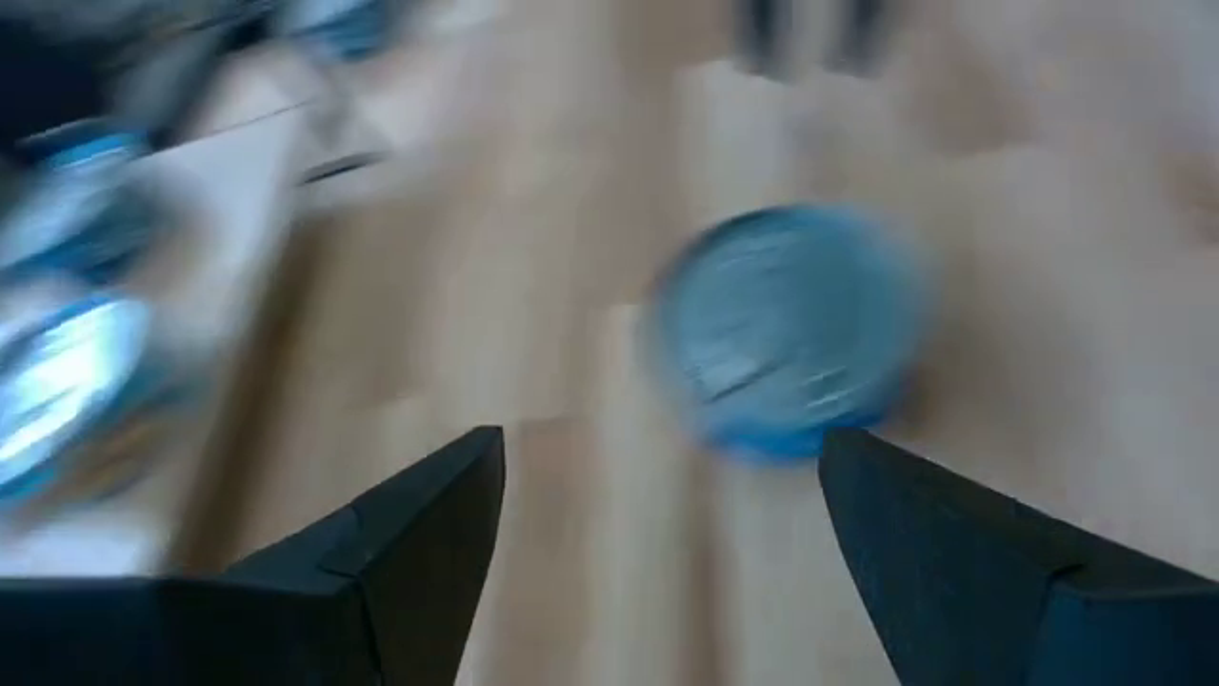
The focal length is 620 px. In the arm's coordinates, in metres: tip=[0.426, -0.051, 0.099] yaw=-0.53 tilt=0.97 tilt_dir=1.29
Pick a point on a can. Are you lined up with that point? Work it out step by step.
Can: at (791, 353)
Spot straight below the gripper: (764, 584)
Gap right in the image ≈ 0.021 m
Gap up in the image ≈ 0.059 m
Image right, in the arm's axes = (cos(yaw), sin(yaw)) = (cos(-0.53), sin(-0.53)) = (0.863, -0.506)
Image up, in the arm's axes = (-sin(yaw), cos(yaw)) = (0.506, 0.863)
Move = gap right × image right + gap up × image up = 0.021 × (0.863, -0.506) + 0.059 × (0.506, 0.863) = (0.048, 0.040) m
Goal = tip + move = (0.426, -0.051) + (0.048, 0.040) = (0.474, -0.011) m
Length of the move = √(0.048² + 0.040²) = 0.062 m
Lined up (within 0.02 m)? 0.062 ≥ 0.02, so no
